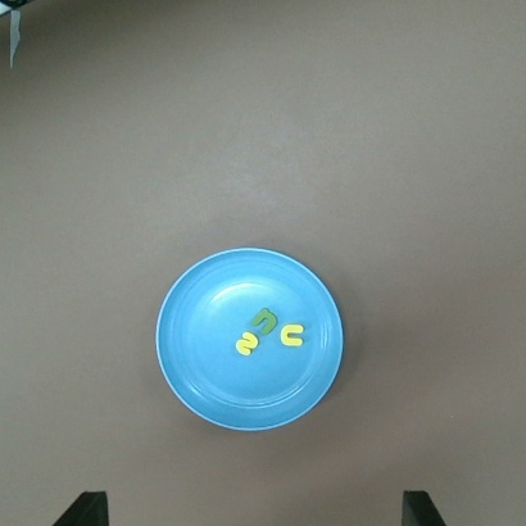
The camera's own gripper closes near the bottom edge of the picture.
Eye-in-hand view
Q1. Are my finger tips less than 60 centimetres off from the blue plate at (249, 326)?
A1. yes

